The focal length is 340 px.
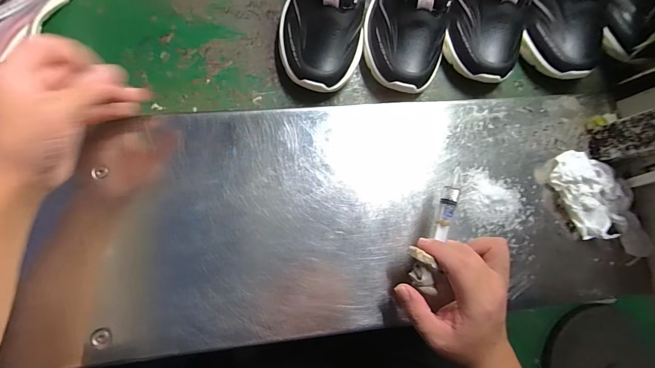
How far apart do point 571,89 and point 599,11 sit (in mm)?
86

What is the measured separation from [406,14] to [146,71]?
29.4cm

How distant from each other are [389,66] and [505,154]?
0.535 feet

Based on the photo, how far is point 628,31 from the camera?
388 millimetres

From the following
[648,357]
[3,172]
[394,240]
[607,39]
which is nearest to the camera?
[3,172]

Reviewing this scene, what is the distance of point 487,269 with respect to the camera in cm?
30.5

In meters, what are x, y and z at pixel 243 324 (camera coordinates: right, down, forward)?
(-0.081, 0.135, 0.327)

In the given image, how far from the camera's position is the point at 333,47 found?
0.362m

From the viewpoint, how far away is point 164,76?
38.3 centimetres

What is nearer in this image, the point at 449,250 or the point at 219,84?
the point at 449,250

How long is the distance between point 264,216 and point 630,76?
1.394 feet

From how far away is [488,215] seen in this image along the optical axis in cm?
36.8

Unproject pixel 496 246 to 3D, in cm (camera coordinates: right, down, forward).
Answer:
(15.5, 5.7, 31.1)

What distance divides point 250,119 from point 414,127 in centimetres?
18.1

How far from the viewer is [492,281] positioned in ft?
0.991

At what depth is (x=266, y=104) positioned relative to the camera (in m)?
0.394

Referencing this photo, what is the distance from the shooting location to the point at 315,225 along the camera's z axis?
1.145ft

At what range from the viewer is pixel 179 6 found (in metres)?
0.396

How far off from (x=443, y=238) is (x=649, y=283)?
0.258 meters

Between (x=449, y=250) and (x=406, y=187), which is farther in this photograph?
(x=406, y=187)

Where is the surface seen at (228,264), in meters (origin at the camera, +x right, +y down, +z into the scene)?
(-0.098, 0.080, 0.336)

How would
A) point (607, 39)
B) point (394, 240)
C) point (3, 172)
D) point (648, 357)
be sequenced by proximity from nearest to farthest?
point (3, 172) → point (394, 240) → point (607, 39) → point (648, 357)
